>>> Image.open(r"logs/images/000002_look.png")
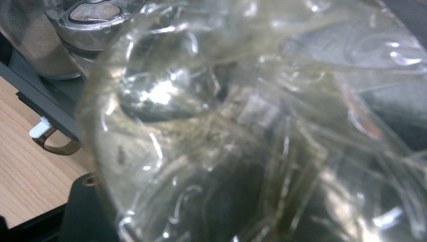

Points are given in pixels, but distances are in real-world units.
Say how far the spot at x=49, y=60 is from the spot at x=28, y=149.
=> Somewhere around 7.6 in.
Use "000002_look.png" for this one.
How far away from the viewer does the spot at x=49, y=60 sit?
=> Estimated at 7.9 in.
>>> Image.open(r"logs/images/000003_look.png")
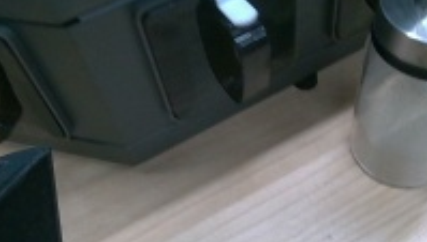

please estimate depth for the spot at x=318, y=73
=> Somewhere near 12.9 in.
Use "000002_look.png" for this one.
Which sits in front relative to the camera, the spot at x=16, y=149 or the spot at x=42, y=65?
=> The spot at x=42, y=65, by the look of it.
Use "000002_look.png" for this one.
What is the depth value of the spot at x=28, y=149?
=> Roughly 12.5 in from the viewpoint.
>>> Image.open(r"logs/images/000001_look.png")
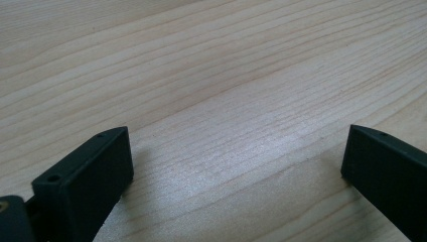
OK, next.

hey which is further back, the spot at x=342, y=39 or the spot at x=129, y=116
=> Probably the spot at x=342, y=39.
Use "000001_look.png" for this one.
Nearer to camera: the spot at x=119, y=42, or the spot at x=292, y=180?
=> The spot at x=292, y=180 is the nearer one.
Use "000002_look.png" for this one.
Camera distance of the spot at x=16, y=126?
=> About 13.1 in from the camera.
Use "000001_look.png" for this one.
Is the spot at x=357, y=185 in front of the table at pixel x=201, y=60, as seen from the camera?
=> yes
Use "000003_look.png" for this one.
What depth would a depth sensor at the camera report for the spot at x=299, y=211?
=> Maybe 10.5 in.
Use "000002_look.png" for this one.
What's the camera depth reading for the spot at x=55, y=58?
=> I'd say 7.9 in.
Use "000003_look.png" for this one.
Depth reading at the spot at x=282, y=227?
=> About 10.3 in from the camera.
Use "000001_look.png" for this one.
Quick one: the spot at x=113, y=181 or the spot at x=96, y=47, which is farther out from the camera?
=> The spot at x=96, y=47, it's more distant.
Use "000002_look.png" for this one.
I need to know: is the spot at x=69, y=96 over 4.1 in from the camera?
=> yes
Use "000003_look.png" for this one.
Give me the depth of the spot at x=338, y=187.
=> About 10.8 in.
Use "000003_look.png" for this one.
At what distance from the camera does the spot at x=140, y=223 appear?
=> It's 10.7 in away.
